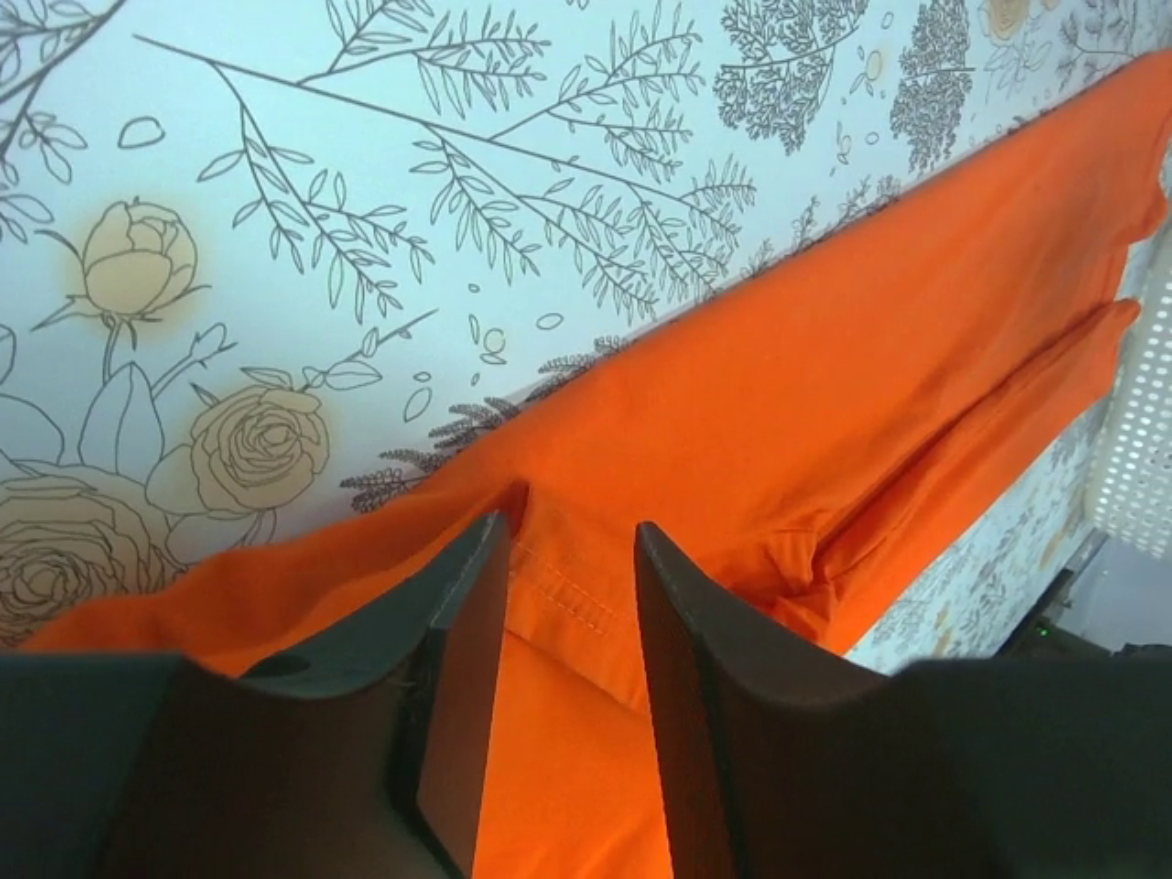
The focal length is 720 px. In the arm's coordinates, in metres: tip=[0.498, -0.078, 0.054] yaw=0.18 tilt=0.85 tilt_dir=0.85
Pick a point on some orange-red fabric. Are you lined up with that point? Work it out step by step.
Orange-red fabric: pixel (815, 429)
Spot straight below the gripper: (520, 507)
Error right in the picture ≈ 0.149 m
Error up in the picture ≈ -0.023 m, ignoring height (the point only appears above the landing spot because of the viewpoint)
Picture right, in the arm's axes = (cos(yaw), sin(yaw)) = (cos(0.18), sin(0.18)) = (0.984, 0.179)
Picture up, in the arm's axes = (-sin(yaw), cos(yaw)) = (-0.179, 0.984)
Move = error right × picture right + error up × picture up = 0.149 × (0.984, 0.179) + (-0.023) × (-0.179, 0.984) = (0.151, 0.004) m
Goal = tip + move = (0.498, -0.078) + (0.151, 0.004) = (0.649, -0.074) m
Distance to move = √(0.151² + 0.004²) = 0.151 m
Lined up (within 0.02 m)? 0.151 ≥ 0.02, so no
